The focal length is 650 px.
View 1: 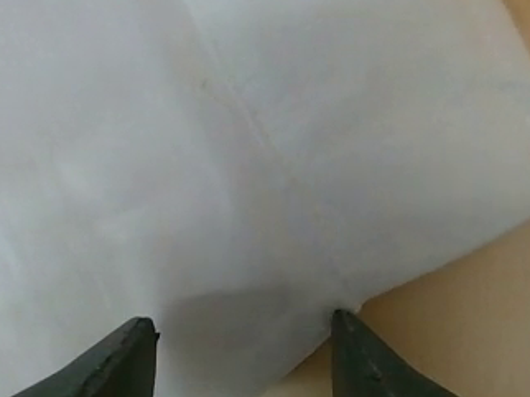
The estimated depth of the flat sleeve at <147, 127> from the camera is 0.156m.
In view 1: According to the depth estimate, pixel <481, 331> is 0.148m from the camera.
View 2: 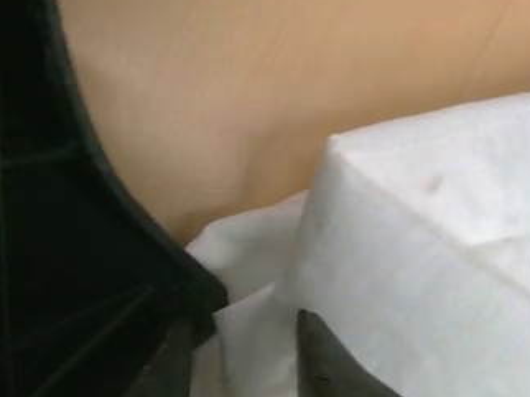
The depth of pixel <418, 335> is 0.150m.
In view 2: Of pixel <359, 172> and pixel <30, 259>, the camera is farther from pixel <359, 172>.
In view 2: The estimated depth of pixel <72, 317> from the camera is 0.120m.
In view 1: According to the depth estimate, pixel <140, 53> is 0.155m from the camera.
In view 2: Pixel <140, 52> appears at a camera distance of 0.170m.
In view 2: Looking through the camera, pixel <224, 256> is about 0.158m away.
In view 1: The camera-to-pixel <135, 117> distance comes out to 0.156m.
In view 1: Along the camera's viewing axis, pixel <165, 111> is 0.155m out.
